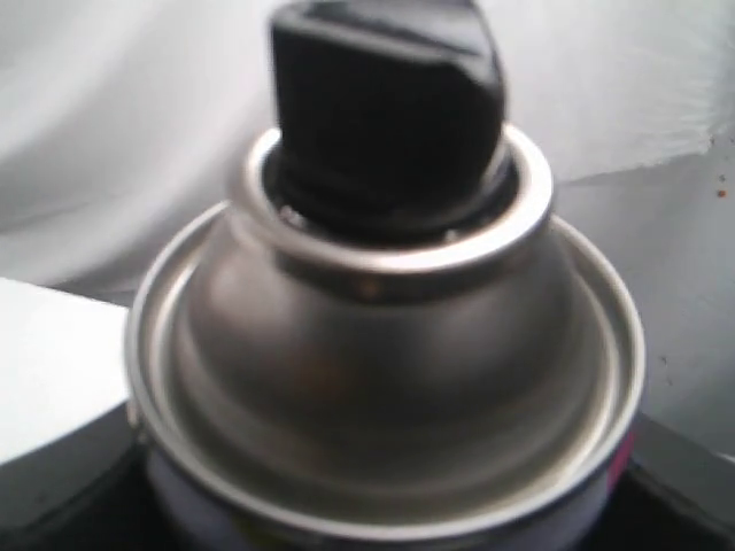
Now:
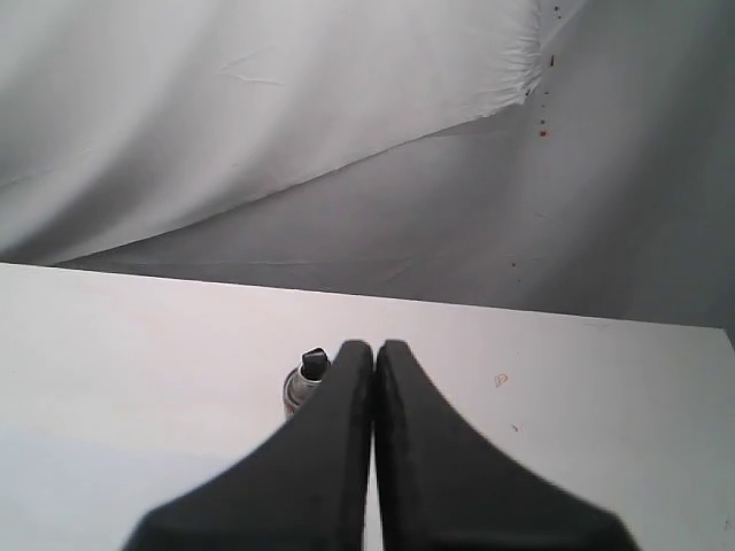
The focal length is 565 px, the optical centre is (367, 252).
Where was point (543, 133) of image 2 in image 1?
[722, 193]
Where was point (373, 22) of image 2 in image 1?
[513, 41]
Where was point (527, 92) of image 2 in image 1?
[712, 138]
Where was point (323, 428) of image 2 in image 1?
on the gripper
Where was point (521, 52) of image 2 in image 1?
[712, 85]
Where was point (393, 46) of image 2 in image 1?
[535, 71]
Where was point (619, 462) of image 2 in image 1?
out of view
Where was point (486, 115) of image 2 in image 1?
[649, 163]
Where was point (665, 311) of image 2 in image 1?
out of view
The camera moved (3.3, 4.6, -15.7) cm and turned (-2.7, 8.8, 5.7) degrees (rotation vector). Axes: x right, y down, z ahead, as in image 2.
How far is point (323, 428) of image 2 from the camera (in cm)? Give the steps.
Match in image 1: it moves with the camera, so can't triangulate
Depth by eye: about 8.7 cm
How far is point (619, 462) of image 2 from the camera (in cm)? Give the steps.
Match in image 1: out of view, so can't triangulate
Depth by eye: about 55.8 cm
